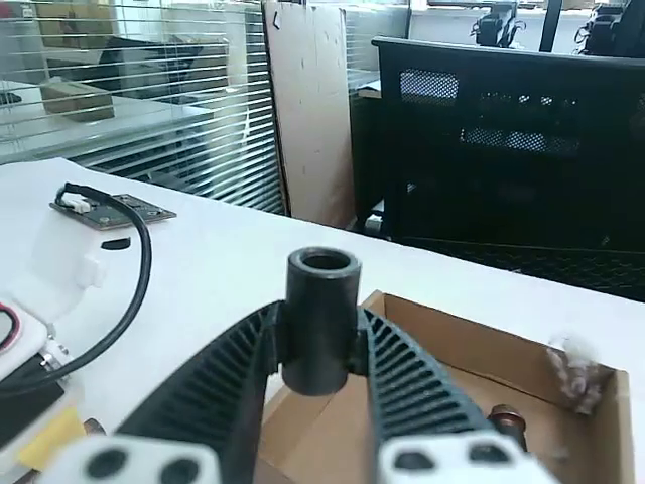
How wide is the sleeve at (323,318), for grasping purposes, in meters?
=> 0.020
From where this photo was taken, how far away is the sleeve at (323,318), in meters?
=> 0.118
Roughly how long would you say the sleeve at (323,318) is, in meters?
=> 0.042
